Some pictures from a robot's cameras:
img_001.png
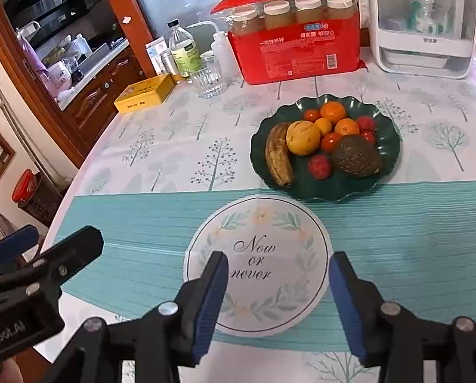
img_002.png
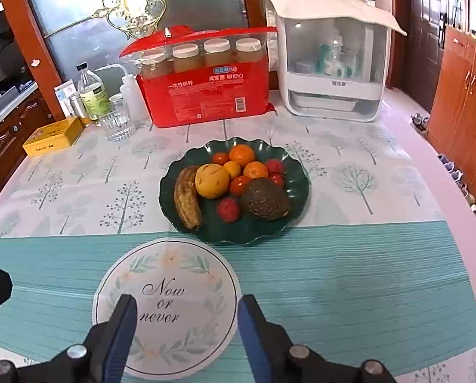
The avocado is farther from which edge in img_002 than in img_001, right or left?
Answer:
right
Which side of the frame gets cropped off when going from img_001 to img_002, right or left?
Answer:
left
